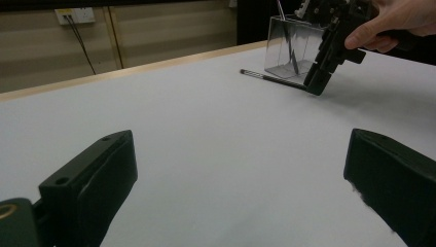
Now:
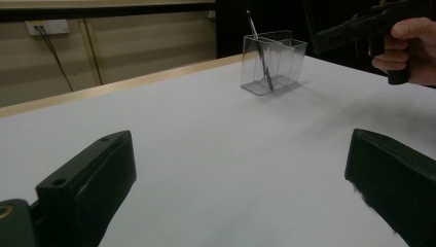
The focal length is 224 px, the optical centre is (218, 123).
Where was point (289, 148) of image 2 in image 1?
[315, 131]
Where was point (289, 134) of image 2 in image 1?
[315, 117]
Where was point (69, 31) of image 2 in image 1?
[94, 20]
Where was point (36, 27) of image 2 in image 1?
[65, 16]
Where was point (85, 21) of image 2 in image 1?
[110, 10]
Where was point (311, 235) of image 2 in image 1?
[339, 214]
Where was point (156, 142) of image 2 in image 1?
[181, 121]
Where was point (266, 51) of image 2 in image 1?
[293, 35]
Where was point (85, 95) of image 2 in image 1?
[111, 77]
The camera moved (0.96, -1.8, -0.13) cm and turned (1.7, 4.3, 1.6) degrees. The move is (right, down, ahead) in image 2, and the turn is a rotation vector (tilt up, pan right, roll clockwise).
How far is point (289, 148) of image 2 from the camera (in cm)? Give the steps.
Match in image 1: (315, 131)
Lens distortion: small
With the camera's turn undone = (315, 131) rotated by (-1.7, -4.3, -1.6) degrees = (296, 135)
Shift in y = 135 - 148 = -13 px
Pixels from centre = 135 - 123 = 12 px
Depth = (focal length * move down - pixels from centre * move ahead) / shift = (224 * (-1.8) - 12 * (-0.13)) / (-13) = (-403.2 - (-1.56)) / (-13) = -401.64 / (-13) = 30.9 cm
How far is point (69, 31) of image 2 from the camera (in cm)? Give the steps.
Match in image 1: (94, 20)
Lens distortion: small
With the camera's turn undone = (94, 20) rotated by (-1.7, -4.3, -1.6) degrees = (70, 27)
Shift in y = 27 - 31 = -4 px, too small to triangulate
Depth by eye ~ 120.5 cm
